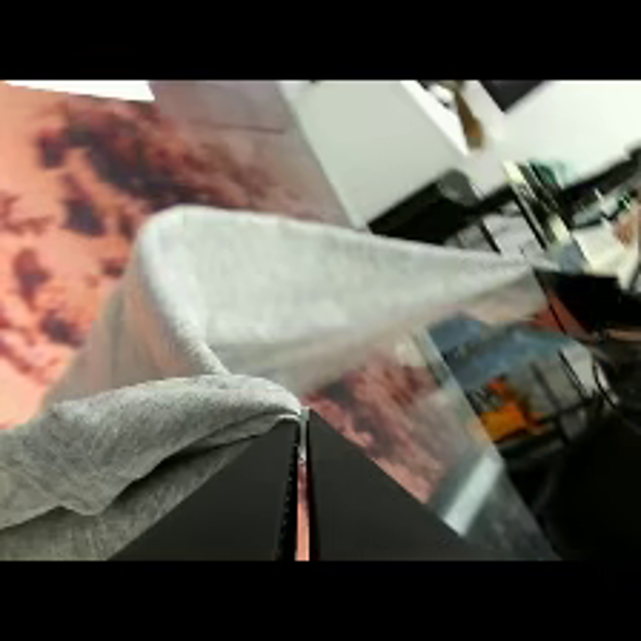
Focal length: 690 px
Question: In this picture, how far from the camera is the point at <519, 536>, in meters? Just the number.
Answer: 1.146

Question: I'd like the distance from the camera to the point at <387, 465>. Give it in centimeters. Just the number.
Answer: 93.5

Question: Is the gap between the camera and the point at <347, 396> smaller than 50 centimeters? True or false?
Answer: false

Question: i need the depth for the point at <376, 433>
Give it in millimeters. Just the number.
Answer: 952

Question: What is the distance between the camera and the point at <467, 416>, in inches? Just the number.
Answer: 47.6

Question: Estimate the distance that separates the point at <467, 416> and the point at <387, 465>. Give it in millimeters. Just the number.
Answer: 327

